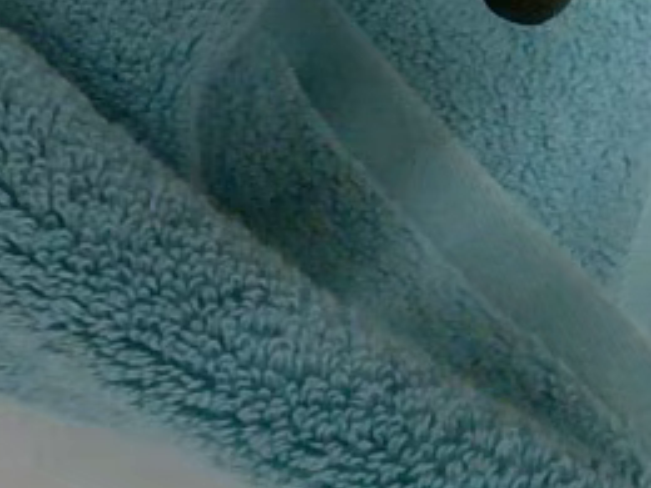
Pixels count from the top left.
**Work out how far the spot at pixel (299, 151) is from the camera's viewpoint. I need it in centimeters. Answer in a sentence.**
The spot at pixel (299, 151) sits 18.3 centimetres from the camera.

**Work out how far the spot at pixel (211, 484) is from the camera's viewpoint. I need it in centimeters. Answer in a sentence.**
In this image, the depth of the spot at pixel (211, 484) is roughly 17.1 centimetres.

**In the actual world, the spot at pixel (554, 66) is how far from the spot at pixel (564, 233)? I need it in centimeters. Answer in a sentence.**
Measured in 3D, the distance from the spot at pixel (554, 66) to the spot at pixel (564, 233) is 3.8 centimetres.

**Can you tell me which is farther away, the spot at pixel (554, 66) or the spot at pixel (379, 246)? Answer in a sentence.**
Checking the spot at pixel (554, 66) against the spot at pixel (379, 246), the farther from the camera turns out to be the spot at pixel (554, 66).

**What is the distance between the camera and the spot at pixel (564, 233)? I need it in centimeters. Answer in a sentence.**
From the lens, the spot at pixel (564, 233) is about 20.8 centimetres away.

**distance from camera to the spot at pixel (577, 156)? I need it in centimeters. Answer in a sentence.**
The spot at pixel (577, 156) has a depth from the camera of 21.4 centimetres.

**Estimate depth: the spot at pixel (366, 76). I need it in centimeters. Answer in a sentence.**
In camera coordinates, the spot at pixel (366, 76) has a depth of 19.6 centimetres.

